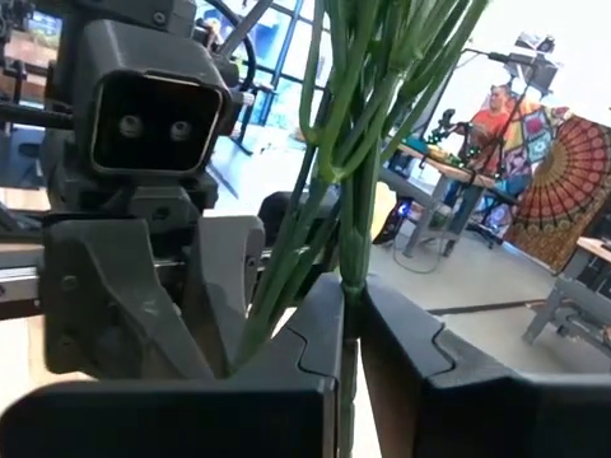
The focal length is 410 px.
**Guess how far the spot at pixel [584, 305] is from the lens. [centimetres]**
275.1 cm

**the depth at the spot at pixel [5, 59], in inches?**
56.3 in

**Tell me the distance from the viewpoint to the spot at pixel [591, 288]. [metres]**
2.796 m

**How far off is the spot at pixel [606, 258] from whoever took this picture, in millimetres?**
2540 mm

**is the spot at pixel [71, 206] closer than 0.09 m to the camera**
nope

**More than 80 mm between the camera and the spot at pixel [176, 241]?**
yep

